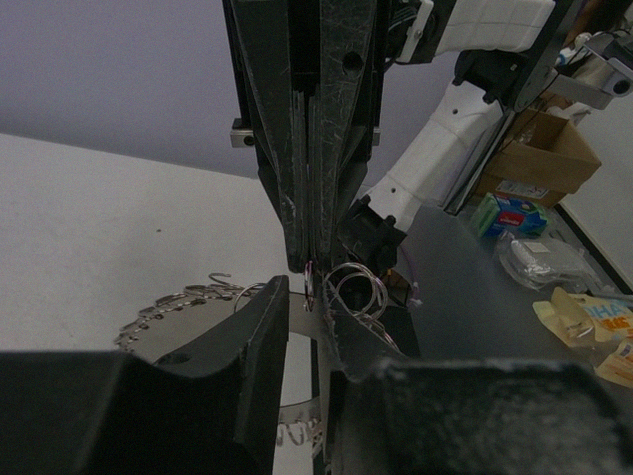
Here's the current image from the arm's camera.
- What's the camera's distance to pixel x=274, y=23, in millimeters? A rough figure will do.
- About 145 mm
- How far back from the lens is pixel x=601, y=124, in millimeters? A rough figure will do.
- About 2284 mm
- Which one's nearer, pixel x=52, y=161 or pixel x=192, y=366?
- Pixel x=192, y=366
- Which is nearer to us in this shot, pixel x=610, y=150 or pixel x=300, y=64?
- Pixel x=300, y=64
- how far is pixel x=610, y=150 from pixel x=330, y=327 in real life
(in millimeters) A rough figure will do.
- About 2792 mm
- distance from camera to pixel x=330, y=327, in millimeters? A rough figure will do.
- About 95 mm
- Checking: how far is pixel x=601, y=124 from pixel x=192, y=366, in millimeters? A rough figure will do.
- About 2903 mm
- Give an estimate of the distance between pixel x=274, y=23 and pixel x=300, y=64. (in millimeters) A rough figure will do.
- About 18 mm
